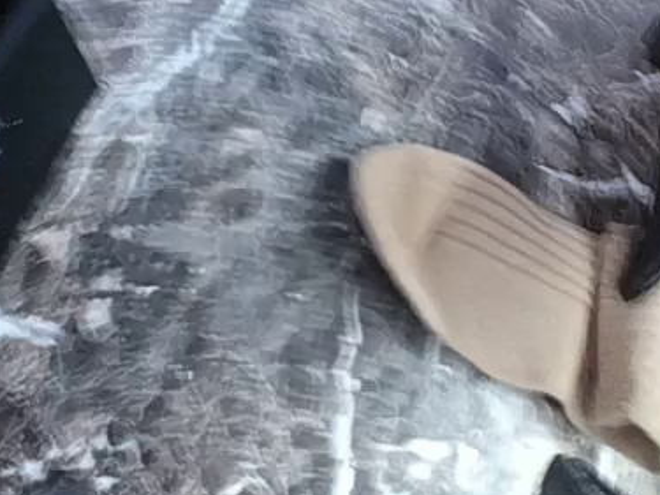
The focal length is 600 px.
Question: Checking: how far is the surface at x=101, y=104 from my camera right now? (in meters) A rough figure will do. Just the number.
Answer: 0.24

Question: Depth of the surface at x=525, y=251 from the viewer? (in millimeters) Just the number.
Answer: 230

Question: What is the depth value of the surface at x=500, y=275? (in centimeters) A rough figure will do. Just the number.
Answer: 23

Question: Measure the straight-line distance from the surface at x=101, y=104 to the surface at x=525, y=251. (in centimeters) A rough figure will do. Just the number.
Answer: 18

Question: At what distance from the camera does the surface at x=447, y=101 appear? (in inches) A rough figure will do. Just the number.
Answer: 10

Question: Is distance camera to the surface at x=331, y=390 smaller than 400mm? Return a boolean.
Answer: true

